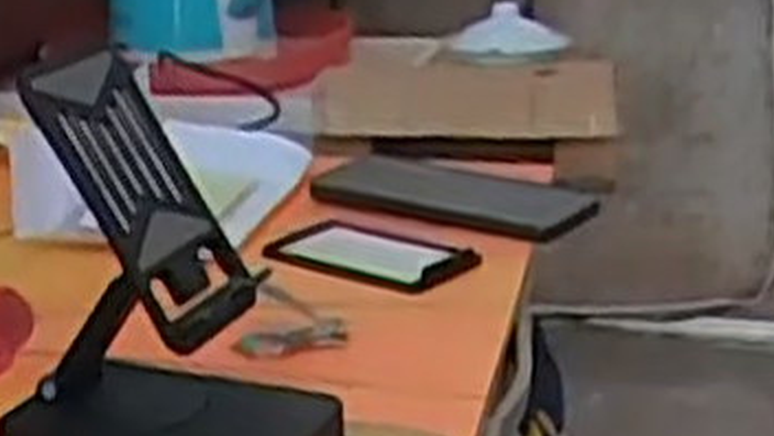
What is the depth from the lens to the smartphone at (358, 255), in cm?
91.2
